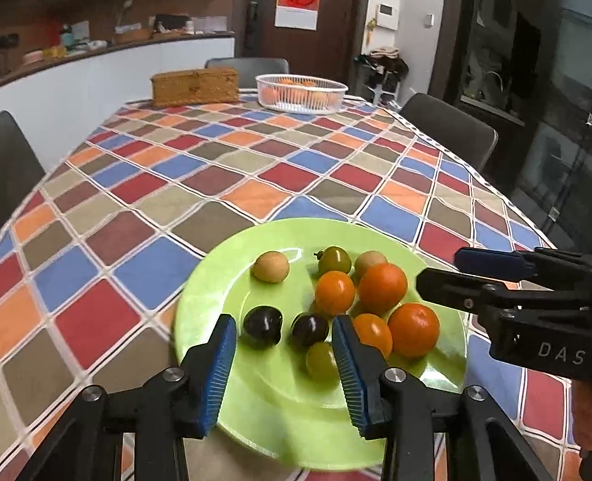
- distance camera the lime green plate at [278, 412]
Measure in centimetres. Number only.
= 14.4
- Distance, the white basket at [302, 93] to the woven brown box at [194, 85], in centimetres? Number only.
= 30.4
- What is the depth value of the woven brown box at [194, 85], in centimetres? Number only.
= 67.2
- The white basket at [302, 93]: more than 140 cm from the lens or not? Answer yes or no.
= No.
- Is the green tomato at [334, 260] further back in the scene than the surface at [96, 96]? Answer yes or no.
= No.
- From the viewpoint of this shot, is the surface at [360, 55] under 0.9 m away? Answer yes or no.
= No.
